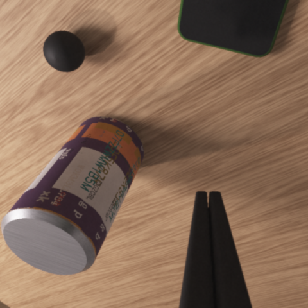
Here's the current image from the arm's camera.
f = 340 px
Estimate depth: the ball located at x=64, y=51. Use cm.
The camera is 24.8 cm from the ball located at x=64, y=51.
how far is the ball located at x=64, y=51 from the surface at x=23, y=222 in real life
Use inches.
Around 4.8 in, point to point.
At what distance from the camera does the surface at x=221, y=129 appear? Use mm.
Looks like 283 mm.
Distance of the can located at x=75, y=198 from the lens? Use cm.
I'd estimate 22.7 cm.
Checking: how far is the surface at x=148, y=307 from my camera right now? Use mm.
The camera is 494 mm from the surface at x=148, y=307.
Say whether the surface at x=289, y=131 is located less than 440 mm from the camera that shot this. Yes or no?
Yes.
